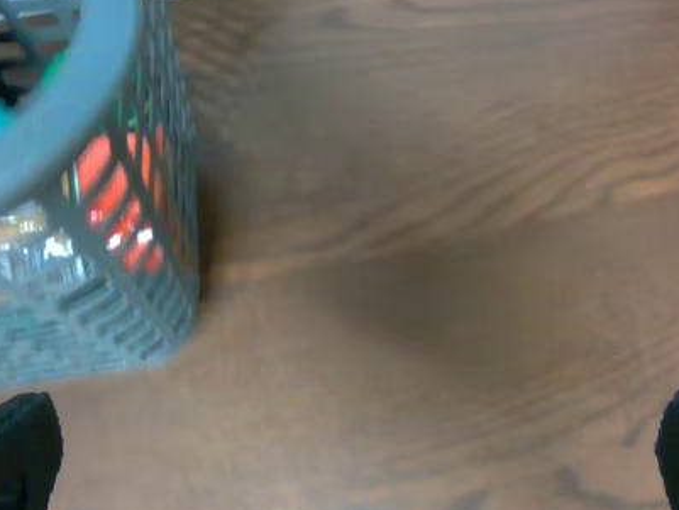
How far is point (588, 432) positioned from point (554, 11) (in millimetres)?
423

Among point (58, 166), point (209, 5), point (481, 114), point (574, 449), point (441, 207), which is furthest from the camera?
point (209, 5)

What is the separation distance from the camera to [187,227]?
1.188ft

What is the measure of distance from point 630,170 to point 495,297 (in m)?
0.177

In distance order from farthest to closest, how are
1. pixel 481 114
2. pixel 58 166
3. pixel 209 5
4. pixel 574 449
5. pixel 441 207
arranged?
pixel 209 5
pixel 481 114
pixel 441 207
pixel 574 449
pixel 58 166

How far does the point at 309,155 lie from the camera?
48.4cm

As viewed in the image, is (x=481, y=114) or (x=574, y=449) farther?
(x=481, y=114)

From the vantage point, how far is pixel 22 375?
1.228ft

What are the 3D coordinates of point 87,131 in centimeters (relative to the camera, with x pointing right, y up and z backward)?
(-6.7, 3.3, -14.8)

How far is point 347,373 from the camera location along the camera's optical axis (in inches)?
15.58

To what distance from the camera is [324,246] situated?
1.451 feet

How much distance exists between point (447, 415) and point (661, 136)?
321 millimetres

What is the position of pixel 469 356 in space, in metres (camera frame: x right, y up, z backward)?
(0.095, -0.073, -0.396)

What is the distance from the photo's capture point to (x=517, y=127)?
1.598ft

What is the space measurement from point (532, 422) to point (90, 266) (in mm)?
298

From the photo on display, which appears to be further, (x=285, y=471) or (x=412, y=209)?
(x=412, y=209)

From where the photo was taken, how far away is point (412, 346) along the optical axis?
15.82 inches

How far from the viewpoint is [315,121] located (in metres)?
0.501

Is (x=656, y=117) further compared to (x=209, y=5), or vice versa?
(x=209, y=5)

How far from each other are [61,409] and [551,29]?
0.550 meters

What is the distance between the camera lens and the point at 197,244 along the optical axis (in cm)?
41.3

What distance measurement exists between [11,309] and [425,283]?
0.275 m

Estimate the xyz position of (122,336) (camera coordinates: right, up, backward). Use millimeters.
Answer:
(-121, -45, -315)
